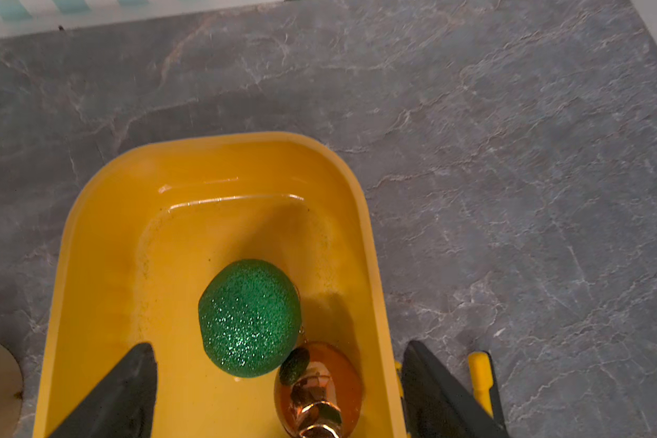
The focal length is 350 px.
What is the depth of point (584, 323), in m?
0.223
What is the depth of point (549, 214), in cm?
24.8
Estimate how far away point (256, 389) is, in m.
0.215
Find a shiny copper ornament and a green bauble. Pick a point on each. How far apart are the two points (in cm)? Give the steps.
Shiny copper ornament: pixel (319, 388), depth ≈ 18.2 cm
Green bauble: pixel (249, 302), depth ≈ 18.5 cm
Difference in the image plane ≈ 5.4 cm
Depth difference = 18.5 − 18.2 = 0.3 cm
Straight-line distance = √(difference in the image plane² + depth difference²) = √(5.4² + 0.3²) = 5.4 cm
